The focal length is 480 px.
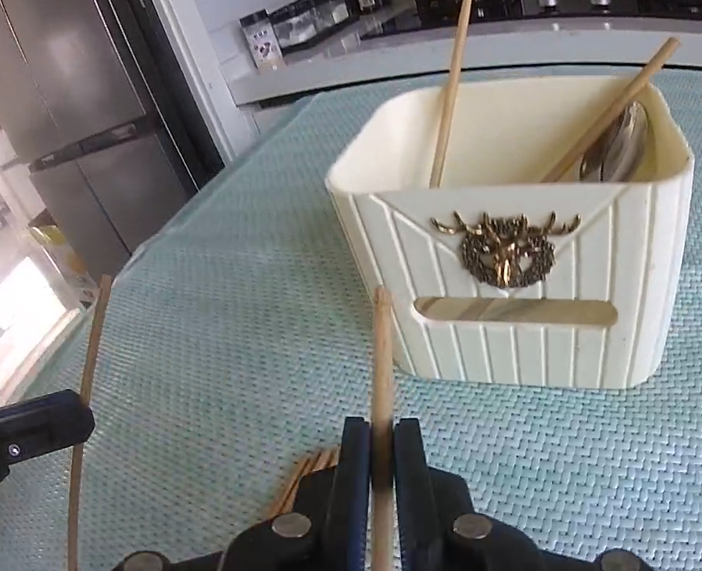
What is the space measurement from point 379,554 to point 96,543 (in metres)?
0.24

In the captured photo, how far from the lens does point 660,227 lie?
0.509ft

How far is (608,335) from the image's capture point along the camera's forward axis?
20.0 centimetres

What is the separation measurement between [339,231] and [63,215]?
1.42 metres

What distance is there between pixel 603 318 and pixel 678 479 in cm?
8.9

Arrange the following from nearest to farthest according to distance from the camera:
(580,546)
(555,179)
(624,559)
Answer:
(624,559) < (580,546) < (555,179)

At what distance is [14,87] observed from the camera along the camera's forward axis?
107.4 cm

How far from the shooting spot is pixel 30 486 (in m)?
0.30

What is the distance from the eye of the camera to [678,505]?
0.547 feet

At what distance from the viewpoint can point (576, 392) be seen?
23.5cm

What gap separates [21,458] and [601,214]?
0.25m

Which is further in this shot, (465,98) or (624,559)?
(465,98)

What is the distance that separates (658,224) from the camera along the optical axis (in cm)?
15.5

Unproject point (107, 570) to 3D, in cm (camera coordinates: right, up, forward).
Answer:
(-15.4, -17.3, 23.1)

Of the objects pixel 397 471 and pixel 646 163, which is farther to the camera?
pixel 646 163

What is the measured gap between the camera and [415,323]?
242 millimetres

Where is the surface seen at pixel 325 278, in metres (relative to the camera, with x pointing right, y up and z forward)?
(-0.020, 0.006, 0.381)

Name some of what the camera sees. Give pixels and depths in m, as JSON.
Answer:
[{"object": "holder", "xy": [543, 327], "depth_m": 0.213}, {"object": "metal spoon", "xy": [621, 145], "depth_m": 0.226}, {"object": "grey fridge", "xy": [35, 34], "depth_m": 0.890}]
